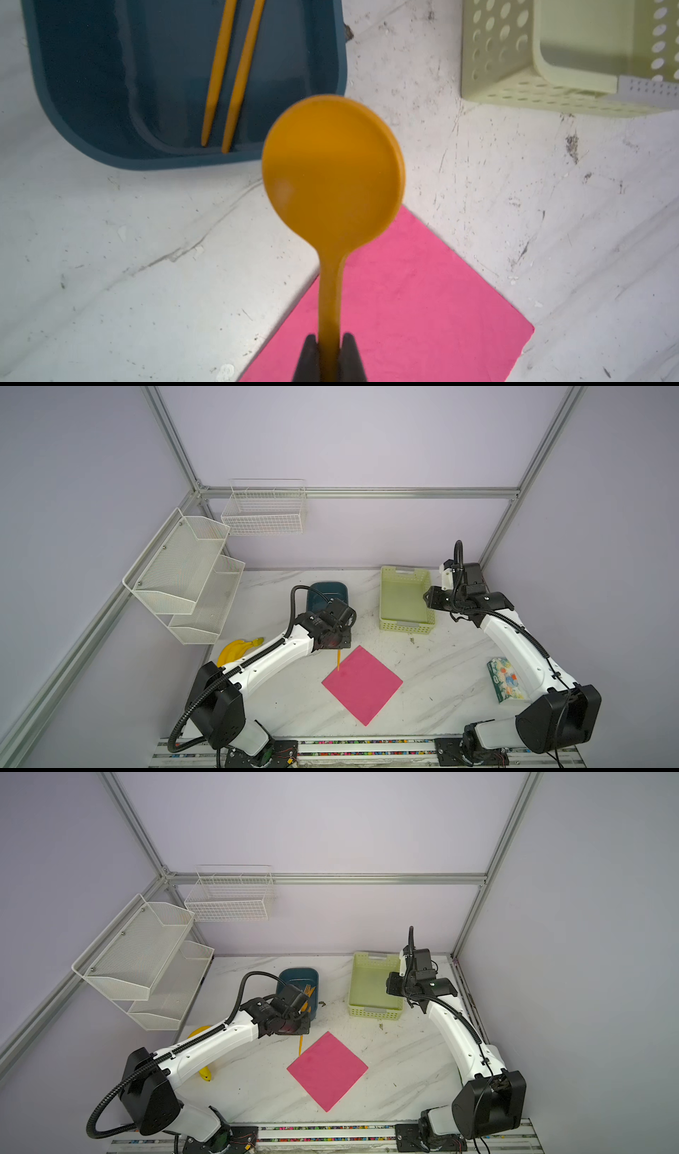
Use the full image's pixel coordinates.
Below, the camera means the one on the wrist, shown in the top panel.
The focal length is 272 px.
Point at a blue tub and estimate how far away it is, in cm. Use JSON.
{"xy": [61, 83], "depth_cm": 14.6}
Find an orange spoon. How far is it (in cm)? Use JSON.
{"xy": [333, 168], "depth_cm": 7.6}
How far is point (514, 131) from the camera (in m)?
0.258
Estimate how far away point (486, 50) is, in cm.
21.2
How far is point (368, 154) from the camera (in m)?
0.073
